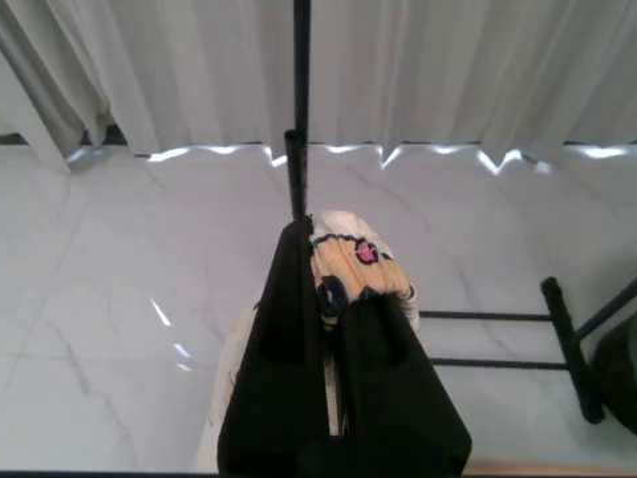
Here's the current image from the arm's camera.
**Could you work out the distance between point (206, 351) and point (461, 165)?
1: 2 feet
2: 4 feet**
2

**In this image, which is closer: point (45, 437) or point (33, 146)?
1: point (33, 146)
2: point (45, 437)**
2

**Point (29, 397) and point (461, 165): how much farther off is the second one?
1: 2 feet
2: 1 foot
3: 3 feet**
1

